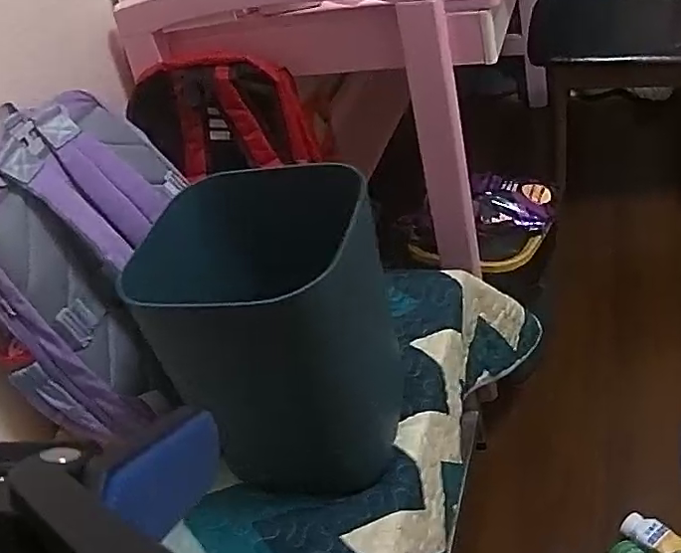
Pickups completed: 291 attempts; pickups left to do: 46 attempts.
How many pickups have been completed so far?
So far, 291 attempts have been completed.
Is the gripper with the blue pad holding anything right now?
Nothing that can be seen
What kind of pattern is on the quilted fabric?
Teal and cream zigzags
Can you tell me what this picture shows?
A dark teal bin stands on a quilted cover in front of two backpacks and a pink desk, with a dark wooden floor to the right.
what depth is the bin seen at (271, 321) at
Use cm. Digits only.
61.3
